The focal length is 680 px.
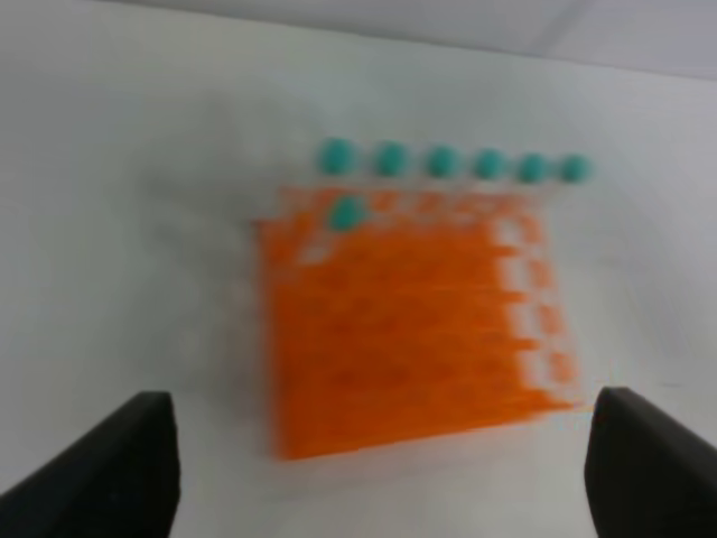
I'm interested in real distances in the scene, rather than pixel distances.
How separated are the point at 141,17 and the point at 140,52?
1.27 inches

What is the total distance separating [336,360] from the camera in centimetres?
41.2

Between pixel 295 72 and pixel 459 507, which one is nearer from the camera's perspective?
pixel 459 507

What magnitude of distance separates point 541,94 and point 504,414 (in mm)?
336

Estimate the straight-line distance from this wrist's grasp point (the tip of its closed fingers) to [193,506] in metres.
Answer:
0.252

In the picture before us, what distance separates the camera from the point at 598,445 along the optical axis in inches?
4.67

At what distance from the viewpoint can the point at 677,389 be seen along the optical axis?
544mm

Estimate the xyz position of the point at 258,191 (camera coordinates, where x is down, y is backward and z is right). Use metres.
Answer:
(-0.054, -0.452, -0.070)

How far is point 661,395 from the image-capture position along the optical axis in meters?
0.532

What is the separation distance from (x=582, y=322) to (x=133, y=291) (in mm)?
336

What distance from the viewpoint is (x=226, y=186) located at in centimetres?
44.2

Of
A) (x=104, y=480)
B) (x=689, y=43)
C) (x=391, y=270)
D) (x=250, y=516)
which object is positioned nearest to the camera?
(x=104, y=480)

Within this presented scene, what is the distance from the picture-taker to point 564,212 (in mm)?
585

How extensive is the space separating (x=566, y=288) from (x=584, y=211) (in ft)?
0.307

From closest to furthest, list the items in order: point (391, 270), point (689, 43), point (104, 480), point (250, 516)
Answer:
point (104, 480), point (250, 516), point (391, 270), point (689, 43)

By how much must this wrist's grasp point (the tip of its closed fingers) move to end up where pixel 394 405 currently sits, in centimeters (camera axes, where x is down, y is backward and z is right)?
(5.1, -29.5, 1.6)

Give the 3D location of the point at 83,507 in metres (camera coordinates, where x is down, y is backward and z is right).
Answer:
(0.030, -0.088, -0.036)

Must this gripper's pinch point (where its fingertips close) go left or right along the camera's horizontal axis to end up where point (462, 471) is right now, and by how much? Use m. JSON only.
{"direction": "right", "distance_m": 0.057}

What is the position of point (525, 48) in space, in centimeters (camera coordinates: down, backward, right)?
(-20.1, -61.3, 14.5)

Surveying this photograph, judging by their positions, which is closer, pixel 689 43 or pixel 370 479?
pixel 370 479

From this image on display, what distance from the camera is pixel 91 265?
0.377 meters

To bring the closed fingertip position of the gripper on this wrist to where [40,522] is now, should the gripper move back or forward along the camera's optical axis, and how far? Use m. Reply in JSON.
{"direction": "back", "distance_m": 0.043}

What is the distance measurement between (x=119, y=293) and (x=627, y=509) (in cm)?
32.2

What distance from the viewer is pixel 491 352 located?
47.1cm

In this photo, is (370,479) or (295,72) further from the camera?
(295,72)

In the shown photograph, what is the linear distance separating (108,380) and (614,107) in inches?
21.94

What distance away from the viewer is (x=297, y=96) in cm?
51.3
